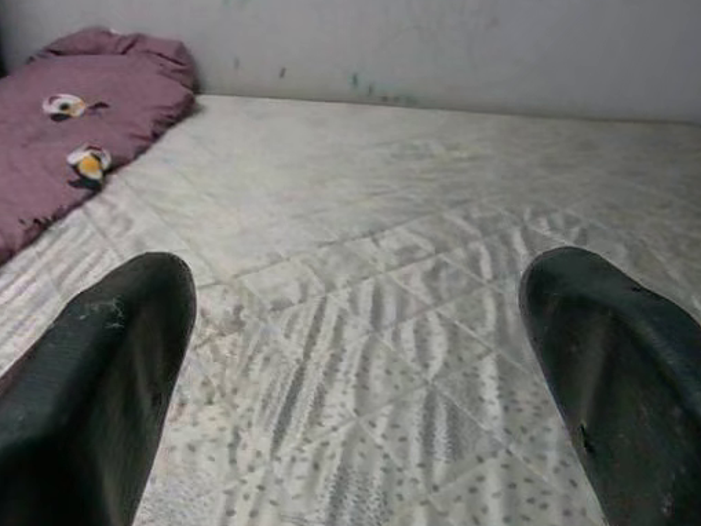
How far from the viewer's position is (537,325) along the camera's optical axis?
0.317 ft

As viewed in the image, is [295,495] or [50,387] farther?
[295,495]

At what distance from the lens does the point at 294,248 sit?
0.809 metres

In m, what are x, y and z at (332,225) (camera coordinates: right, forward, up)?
(-0.028, 0.869, 0.059)

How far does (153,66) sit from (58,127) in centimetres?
28.2

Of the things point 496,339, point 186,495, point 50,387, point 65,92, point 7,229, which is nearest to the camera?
point 50,387

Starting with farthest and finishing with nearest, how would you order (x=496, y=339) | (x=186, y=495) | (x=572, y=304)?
(x=496, y=339), (x=186, y=495), (x=572, y=304)

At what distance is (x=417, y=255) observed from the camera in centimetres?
80.3

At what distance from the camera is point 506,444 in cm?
53.6

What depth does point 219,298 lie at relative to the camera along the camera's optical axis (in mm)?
709

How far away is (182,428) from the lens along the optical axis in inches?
21.10

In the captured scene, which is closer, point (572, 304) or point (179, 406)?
point (572, 304)

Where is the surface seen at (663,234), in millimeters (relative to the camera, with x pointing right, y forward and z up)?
(475, 869, 44)

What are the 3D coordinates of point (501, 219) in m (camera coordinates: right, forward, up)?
(0.239, 0.894, 0.069)

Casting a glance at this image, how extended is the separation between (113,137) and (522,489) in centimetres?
95.1

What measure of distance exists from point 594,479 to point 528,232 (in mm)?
820

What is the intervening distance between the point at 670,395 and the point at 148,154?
1.131 metres

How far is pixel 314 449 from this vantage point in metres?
0.521

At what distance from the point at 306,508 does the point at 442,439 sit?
14.5cm

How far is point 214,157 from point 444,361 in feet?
2.170

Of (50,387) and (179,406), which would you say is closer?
(50,387)

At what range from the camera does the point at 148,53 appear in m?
1.312

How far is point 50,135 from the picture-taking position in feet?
3.526
